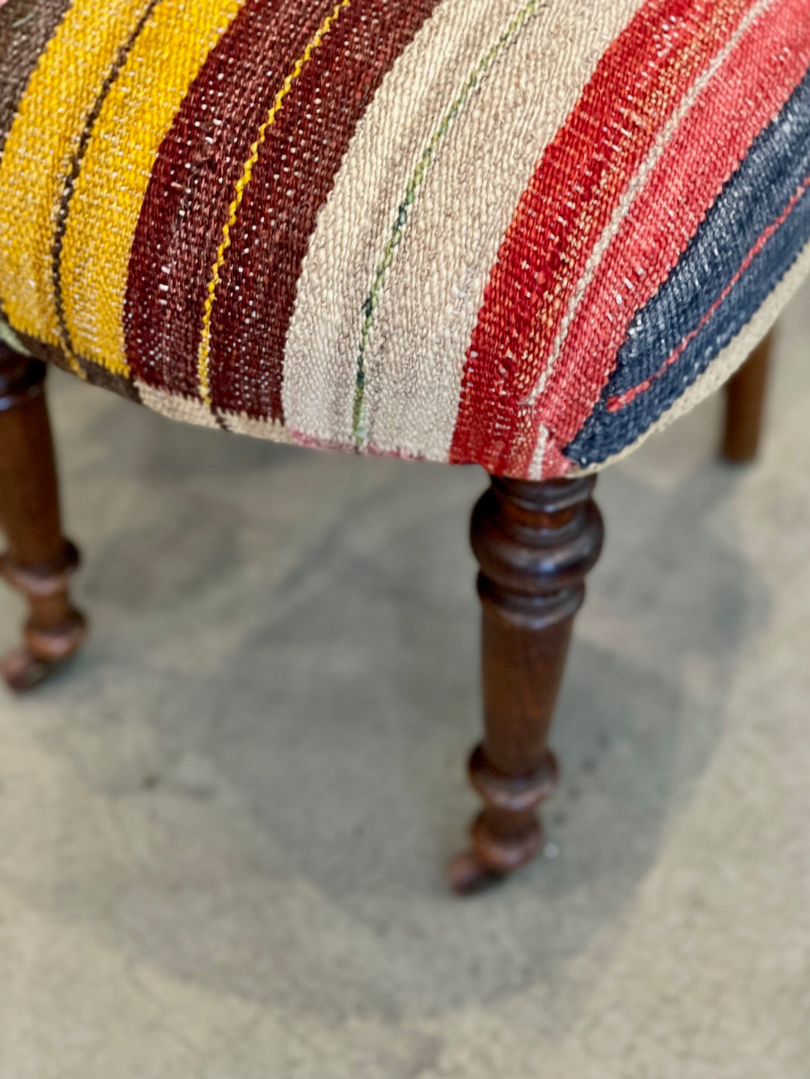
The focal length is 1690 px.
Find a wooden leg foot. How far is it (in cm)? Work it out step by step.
Pixel: (522, 659)
Edges: (493, 882), (544, 483)
Span in the image = √((544 − 493)² + (882 − 483)²) = 402 px
True span ≈ 25.0 cm
Distance = focal length × true span ÷ span in the image = 1690 × 25.0 ÷ 402 = 105.1 cm
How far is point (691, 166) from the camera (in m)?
0.88
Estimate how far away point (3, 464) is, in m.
1.20
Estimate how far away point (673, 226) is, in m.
0.87
